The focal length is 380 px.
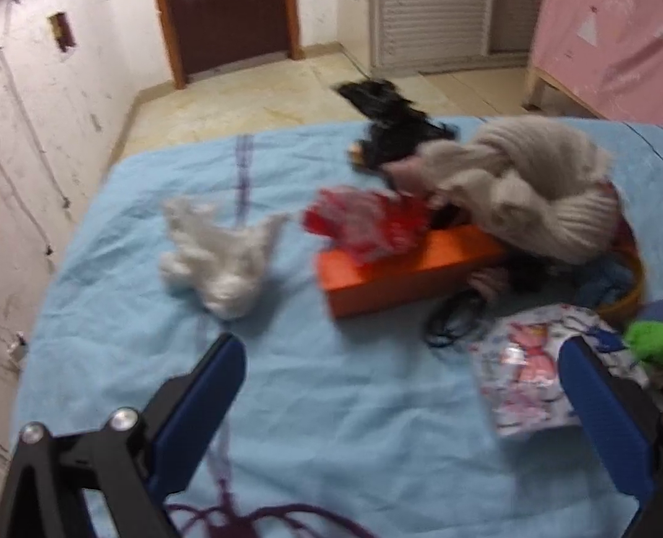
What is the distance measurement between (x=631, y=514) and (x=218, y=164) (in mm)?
336

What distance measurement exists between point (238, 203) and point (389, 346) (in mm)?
141

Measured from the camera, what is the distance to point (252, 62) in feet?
7.506

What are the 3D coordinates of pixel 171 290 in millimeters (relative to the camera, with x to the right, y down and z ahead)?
(-93, 14, 207)

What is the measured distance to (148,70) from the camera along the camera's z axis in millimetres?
2084

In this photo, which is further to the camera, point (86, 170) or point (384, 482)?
point (86, 170)

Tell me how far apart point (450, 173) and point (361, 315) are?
8.0 cm

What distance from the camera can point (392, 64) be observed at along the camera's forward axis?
1935mm

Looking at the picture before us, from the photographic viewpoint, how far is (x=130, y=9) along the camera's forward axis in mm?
1722

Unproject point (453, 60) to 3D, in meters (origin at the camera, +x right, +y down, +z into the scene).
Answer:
(0.700, -1.261, 1.976)

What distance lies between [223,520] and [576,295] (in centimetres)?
18.4

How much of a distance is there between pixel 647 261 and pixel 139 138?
2.261 m

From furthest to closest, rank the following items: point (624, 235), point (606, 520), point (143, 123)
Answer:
point (143, 123) → point (624, 235) → point (606, 520)

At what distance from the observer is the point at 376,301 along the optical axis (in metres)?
0.180

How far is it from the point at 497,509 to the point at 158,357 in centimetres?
17.1

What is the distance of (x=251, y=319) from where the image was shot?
0.629ft

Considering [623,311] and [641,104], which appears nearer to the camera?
[623,311]

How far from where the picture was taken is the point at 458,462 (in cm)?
13.6

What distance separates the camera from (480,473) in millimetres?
131

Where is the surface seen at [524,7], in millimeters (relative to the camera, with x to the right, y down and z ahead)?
(1165, -1673, 1779)

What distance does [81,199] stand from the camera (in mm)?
1304

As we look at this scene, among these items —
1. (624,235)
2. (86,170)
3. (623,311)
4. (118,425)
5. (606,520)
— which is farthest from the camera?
(86,170)

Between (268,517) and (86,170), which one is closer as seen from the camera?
(268,517)
